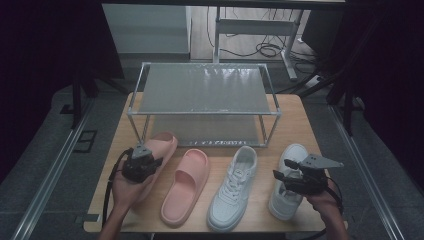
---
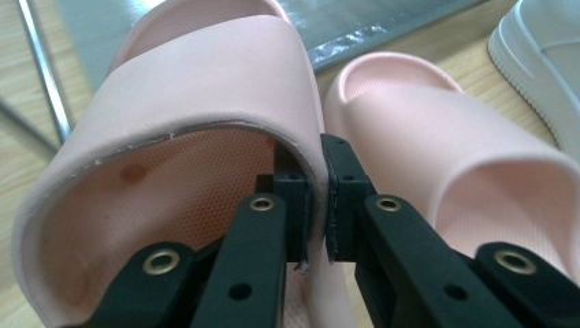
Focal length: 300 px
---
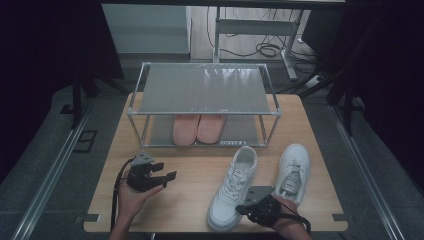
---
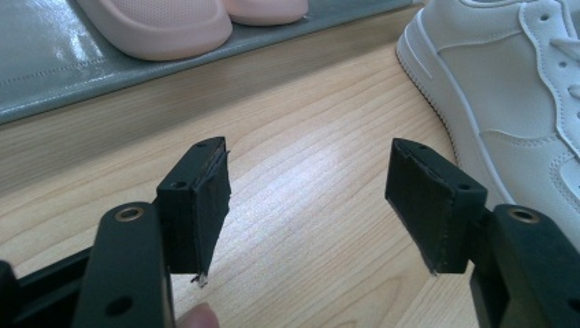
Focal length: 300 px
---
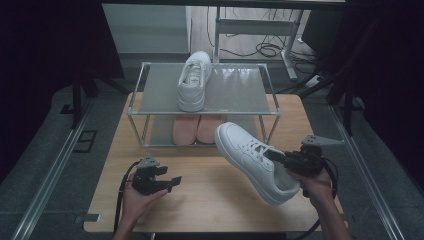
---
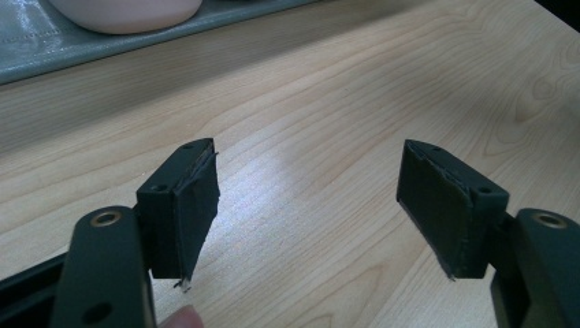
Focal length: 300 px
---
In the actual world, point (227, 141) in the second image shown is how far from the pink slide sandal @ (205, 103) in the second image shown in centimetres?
5.0
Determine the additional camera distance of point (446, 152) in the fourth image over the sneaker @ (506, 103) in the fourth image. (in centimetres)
4.4
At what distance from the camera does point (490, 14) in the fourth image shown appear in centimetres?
20.2
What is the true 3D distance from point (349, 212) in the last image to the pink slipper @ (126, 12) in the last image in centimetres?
17.4
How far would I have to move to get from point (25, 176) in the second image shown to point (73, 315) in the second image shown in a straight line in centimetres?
15.4
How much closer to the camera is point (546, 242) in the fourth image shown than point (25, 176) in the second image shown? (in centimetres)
13.6
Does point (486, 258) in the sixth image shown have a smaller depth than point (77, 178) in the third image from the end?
Yes.
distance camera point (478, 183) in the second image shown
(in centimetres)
18.5
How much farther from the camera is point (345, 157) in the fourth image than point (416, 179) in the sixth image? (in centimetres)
11.5
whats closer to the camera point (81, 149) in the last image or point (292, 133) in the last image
point (81, 149) in the last image
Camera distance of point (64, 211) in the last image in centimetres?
13.6
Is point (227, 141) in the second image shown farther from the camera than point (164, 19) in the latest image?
No.
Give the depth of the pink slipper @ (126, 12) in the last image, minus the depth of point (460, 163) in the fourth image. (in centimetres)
-6.3
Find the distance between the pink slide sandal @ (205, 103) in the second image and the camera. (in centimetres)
8.6
